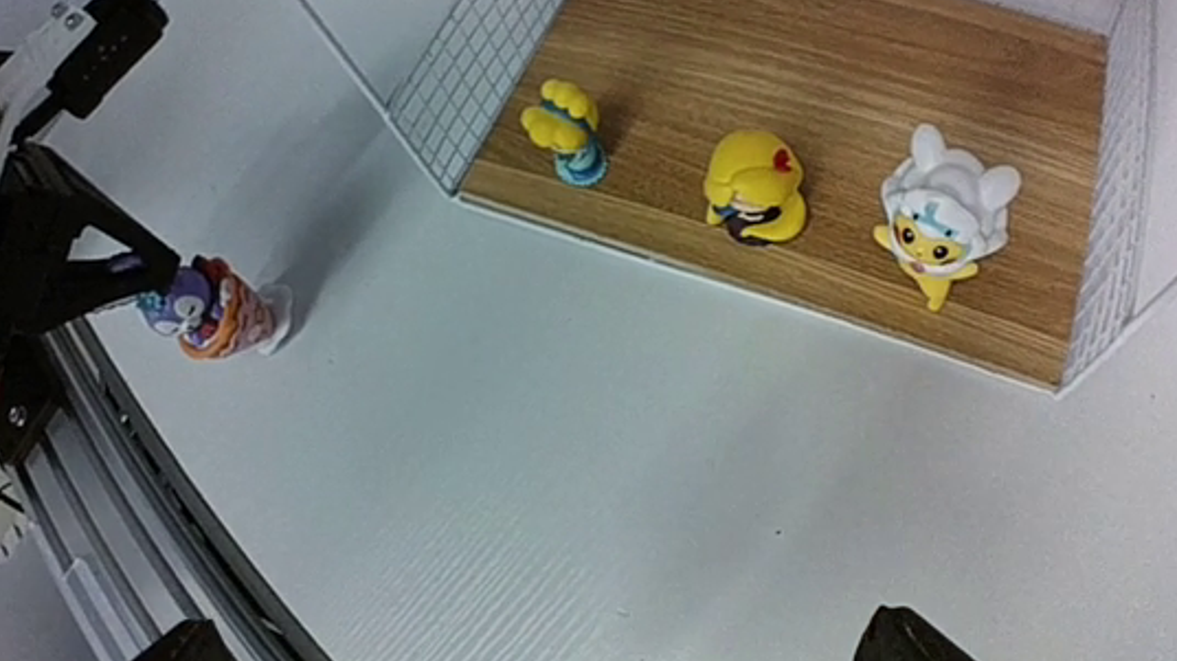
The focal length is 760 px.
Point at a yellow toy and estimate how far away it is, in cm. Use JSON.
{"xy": [754, 170], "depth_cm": 26.7}
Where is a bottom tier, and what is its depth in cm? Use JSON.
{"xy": [697, 42], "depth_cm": 36.3}
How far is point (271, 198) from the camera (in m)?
0.43
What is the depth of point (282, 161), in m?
0.44
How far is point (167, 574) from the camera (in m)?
0.34
